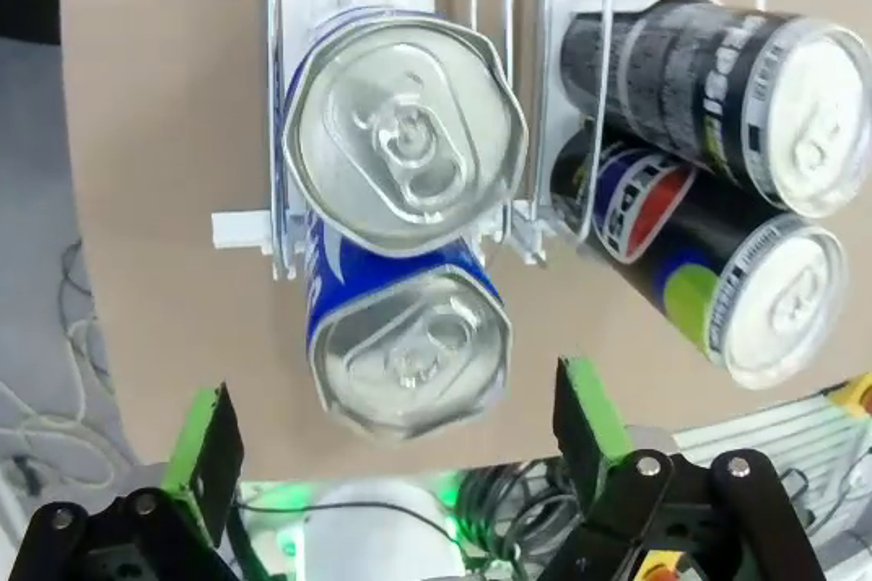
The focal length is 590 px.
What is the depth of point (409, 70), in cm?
11.8
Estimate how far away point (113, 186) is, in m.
0.256
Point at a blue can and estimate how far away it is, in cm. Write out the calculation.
Pixel: (409, 334)
Edge pixels: (308, 326), (510, 326)
Size in the image = 510 - 308 = 202 px
True size ≈ 4.9 cm
Distance = focal length × true size / size in the image = 590 × 4.9 / 202 = 14.3 cm
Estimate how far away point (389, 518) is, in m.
0.471
